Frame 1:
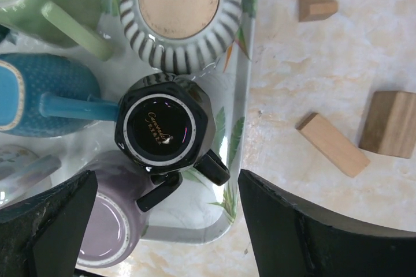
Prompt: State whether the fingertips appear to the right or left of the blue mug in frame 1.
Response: Right

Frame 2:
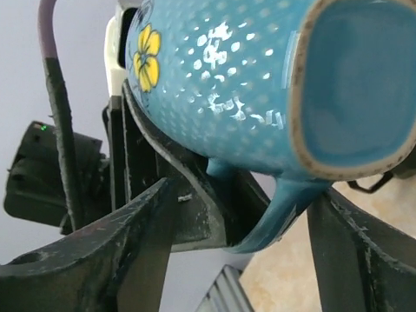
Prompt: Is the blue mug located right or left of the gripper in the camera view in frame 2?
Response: Right

